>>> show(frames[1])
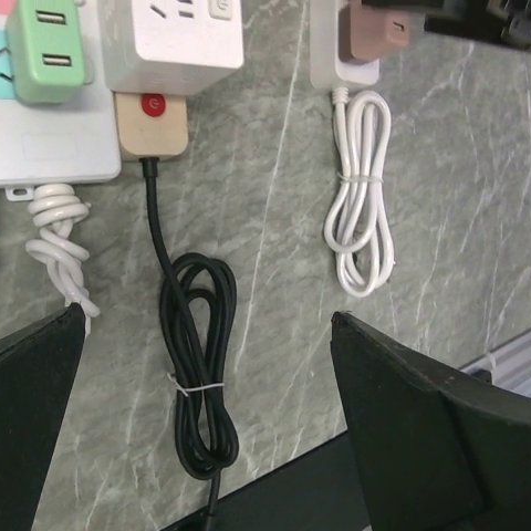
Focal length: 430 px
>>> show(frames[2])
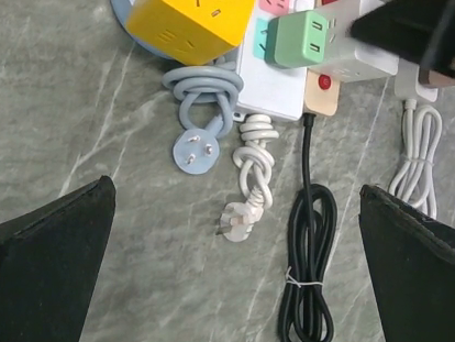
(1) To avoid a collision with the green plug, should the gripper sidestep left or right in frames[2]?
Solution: Left.
